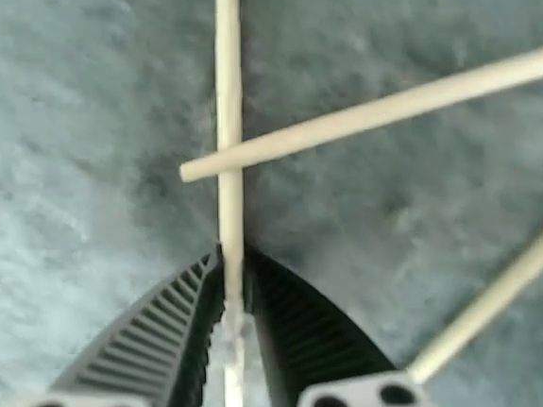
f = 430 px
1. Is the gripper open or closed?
It is nearly closed, with its fingertips on either side of a thin stick.
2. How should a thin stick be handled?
Grip it gently across its narrow width so it doesn't snap or roll away.
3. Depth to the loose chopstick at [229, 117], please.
10.2cm.
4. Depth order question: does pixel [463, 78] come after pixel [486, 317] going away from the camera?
No.
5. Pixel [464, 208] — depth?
11.3cm.
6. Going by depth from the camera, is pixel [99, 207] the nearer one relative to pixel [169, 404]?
No.
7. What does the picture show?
Thin, pale wooden sticks lie over a mottled grey surface, with ribbed black gripper fingers at the bottom of the view.
